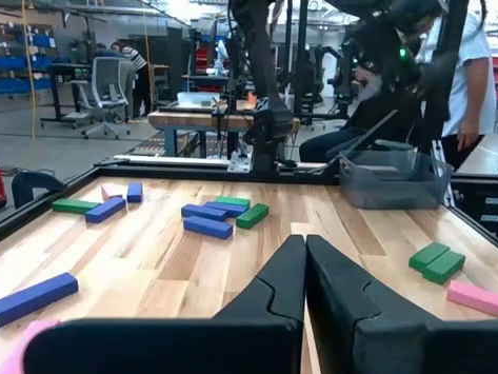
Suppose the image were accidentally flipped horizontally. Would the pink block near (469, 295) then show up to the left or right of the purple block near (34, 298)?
left
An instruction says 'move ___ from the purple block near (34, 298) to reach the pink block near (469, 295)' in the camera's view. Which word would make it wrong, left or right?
left
